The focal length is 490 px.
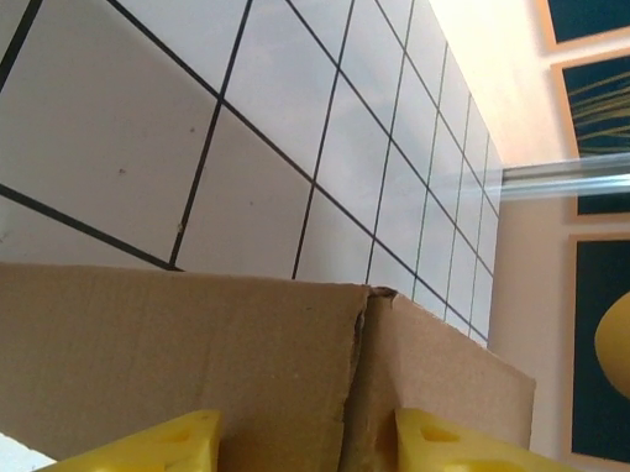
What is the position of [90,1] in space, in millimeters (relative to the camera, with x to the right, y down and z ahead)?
(-96, -101, 208)

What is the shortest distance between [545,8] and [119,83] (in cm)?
49.3

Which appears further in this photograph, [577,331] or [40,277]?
[577,331]

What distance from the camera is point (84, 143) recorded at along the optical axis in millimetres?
203

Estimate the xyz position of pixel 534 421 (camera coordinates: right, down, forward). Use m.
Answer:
(0.309, 0.263, 0.689)

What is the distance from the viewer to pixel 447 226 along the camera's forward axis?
0.590 meters

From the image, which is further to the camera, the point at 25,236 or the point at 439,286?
the point at 439,286

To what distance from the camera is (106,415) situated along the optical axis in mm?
118

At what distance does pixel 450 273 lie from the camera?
591mm

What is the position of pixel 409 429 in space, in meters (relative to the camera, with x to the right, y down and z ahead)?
(0.016, 0.032, 0.081)

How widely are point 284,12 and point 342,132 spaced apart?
0.098 meters

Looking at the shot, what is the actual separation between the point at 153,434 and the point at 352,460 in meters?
0.034

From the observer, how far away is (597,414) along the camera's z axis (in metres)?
0.660

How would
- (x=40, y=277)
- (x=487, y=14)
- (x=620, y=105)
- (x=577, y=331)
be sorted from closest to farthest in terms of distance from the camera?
(x=40, y=277)
(x=487, y=14)
(x=620, y=105)
(x=577, y=331)

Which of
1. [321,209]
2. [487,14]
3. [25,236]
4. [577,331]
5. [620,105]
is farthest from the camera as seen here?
[577,331]

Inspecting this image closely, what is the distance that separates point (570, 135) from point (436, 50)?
287 millimetres

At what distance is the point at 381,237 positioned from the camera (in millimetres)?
438

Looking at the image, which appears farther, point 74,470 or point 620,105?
point 620,105

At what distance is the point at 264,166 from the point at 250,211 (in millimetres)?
33

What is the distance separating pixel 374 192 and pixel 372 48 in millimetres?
125

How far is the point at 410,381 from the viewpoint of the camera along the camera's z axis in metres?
0.100

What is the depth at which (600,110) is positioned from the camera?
66.7 cm

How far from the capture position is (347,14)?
1.309 feet
